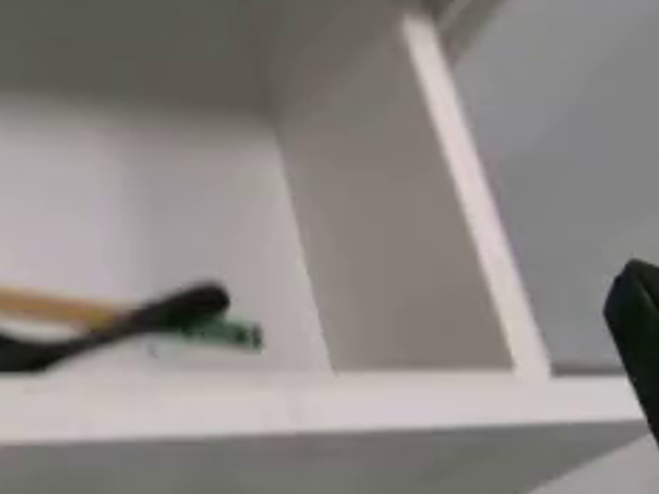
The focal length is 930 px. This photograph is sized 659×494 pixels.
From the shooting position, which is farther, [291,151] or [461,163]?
[291,151]

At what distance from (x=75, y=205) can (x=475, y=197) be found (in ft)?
0.751

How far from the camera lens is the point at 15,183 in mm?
519

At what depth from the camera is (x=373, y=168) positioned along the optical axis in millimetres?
516

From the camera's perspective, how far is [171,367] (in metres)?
0.487

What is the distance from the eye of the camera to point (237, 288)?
1.784 ft

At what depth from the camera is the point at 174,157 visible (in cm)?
57.9

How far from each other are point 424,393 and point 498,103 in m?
0.227

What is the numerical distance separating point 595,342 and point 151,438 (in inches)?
24.96

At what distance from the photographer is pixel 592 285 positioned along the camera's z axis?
0.745 m

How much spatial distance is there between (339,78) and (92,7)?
0.185m

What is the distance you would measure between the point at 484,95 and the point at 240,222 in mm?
163

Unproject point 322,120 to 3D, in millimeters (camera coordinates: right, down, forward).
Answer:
(-6, -74, 568)

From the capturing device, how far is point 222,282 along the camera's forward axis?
21.35 inches

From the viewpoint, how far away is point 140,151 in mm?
569

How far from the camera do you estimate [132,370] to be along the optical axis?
1.556 feet

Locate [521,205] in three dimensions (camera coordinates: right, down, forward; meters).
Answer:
(0.119, -0.024, 0.612)

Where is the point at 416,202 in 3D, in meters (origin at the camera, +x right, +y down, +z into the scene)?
(0.041, -0.021, 0.478)

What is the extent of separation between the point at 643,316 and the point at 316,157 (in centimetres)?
44.3
